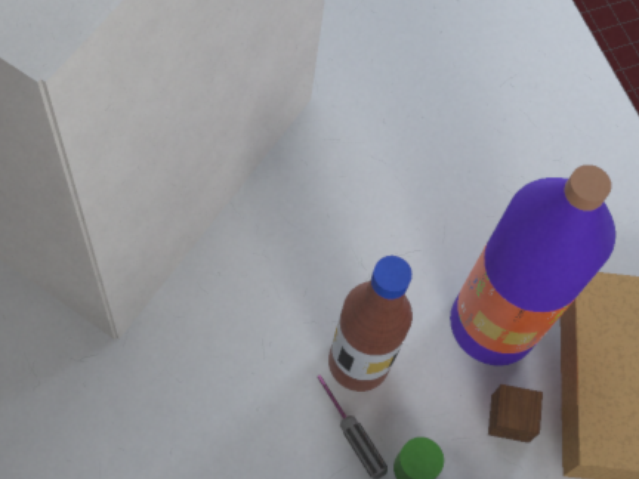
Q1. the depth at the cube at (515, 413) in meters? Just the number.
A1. 0.992

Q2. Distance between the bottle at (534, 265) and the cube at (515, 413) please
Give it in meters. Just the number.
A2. 0.209

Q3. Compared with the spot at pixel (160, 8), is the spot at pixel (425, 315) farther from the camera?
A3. Yep.

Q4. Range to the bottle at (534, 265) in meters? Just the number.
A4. 0.836

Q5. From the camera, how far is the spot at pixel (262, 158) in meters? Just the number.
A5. 1.116

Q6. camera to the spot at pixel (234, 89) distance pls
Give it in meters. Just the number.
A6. 0.904

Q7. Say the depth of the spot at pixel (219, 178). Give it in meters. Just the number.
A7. 1.017

